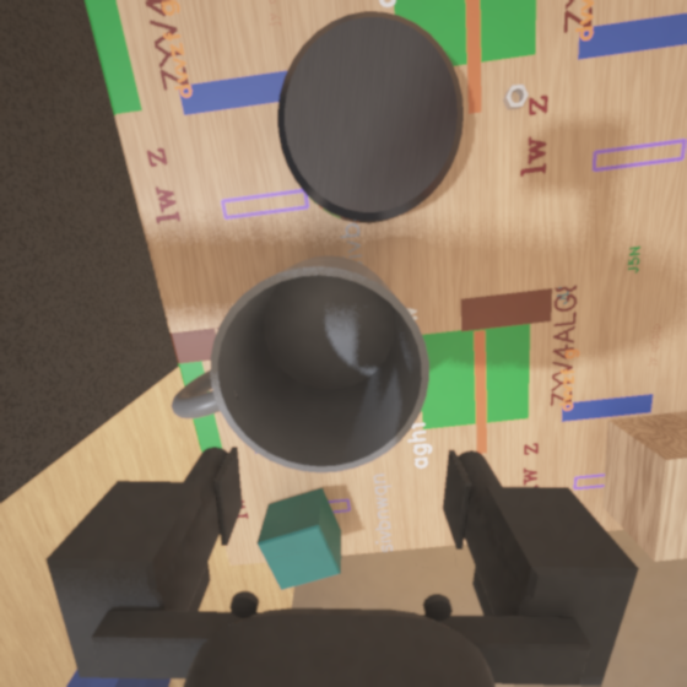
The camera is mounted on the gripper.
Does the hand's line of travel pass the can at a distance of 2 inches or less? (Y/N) N.
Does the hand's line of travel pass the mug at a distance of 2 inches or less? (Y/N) Y.
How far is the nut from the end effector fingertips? ~8.1 inches.
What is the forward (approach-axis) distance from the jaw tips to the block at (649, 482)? ~3.1 inches.
